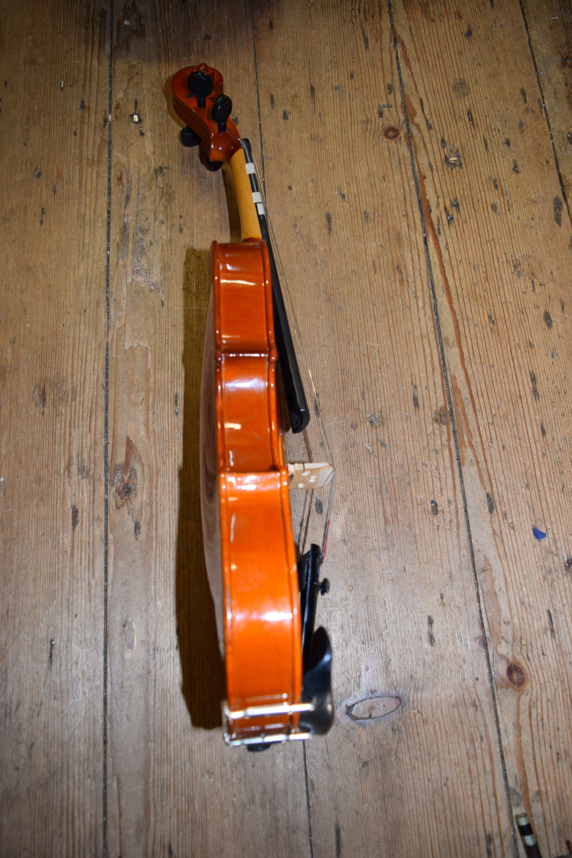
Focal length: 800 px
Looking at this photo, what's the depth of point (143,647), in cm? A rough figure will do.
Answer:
Close to 57 cm.
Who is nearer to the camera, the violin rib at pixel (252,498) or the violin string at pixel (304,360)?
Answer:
The violin rib is closer to the camera.
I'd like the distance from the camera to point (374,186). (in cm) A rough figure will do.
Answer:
Point (374,186) sits about 68 cm away.
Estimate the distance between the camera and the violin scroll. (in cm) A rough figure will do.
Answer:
The camera is 62 cm from the violin scroll.
